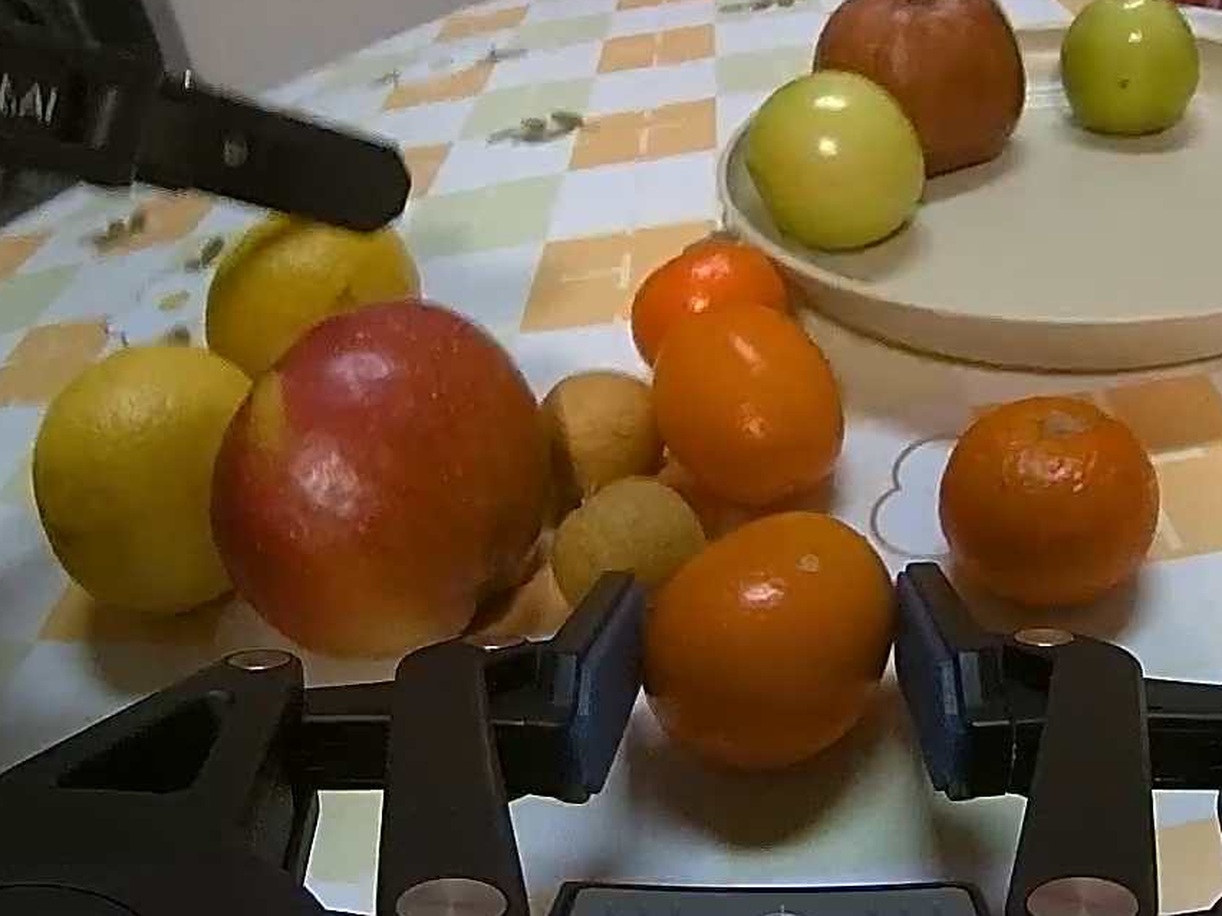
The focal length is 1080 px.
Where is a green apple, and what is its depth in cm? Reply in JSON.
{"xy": [830, 142], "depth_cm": 26.9}
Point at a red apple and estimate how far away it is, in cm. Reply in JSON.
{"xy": [384, 461], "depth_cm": 16.3}
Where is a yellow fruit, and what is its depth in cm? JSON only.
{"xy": [128, 441], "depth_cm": 17.6}
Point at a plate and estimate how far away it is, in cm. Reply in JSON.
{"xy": [1077, 253], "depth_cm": 27.4}
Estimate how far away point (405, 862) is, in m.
0.06
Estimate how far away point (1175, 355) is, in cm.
21.7
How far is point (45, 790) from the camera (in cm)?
5.8
